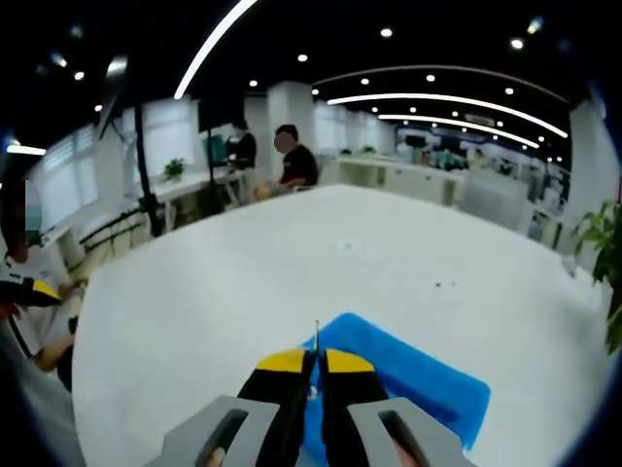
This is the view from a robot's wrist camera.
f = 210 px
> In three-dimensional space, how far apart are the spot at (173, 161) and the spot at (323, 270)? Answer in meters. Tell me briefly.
approx 2.95 m
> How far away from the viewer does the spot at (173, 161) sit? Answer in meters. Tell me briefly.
Somewhere near 2.19 m.
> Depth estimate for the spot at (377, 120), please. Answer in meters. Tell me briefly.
I'd estimate 4.66 m.
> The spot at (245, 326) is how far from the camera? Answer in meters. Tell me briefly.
It's about 0.25 m away.
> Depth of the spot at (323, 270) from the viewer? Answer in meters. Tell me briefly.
0.36 m, roughly.
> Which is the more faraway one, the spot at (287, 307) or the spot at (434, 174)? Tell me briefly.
The spot at (434, 174) is further.
